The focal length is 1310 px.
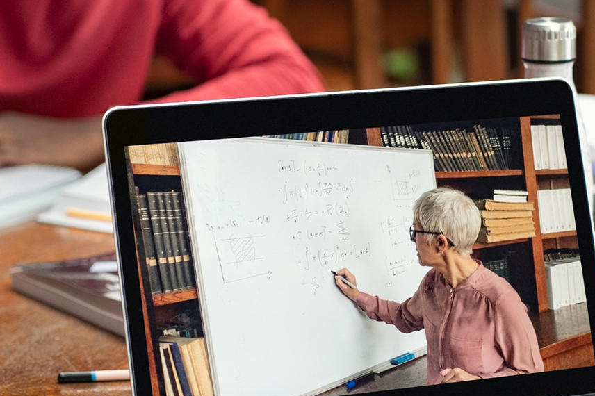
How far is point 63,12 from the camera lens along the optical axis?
190 centimetres

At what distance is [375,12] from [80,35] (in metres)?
0.43

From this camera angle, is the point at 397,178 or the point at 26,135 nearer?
the point at 397,178

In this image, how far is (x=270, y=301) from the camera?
90 centimetres

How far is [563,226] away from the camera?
0.94 m

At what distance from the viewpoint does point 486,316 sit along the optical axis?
90 centimetres

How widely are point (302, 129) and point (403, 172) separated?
8 cm

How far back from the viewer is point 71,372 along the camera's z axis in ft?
3.41

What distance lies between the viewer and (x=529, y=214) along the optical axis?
932mm

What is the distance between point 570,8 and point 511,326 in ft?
6.64

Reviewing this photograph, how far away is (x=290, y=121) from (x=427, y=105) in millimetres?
100

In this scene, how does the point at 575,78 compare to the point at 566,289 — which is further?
the point at 575,78

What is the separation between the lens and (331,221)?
0.92 metres

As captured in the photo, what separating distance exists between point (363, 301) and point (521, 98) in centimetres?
20

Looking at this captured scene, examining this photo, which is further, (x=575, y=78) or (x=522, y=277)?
(x=575, y=78)

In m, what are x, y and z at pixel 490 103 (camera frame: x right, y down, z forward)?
(0.14, -0.07, 0.96)

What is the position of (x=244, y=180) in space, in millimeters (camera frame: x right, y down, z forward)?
(-37, -12, 919)

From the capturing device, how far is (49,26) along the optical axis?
1901 mm

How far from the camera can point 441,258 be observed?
907 millimetres

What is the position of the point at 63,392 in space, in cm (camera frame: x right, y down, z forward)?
(-18, 15, 101)

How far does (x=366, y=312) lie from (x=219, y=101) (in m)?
0.18
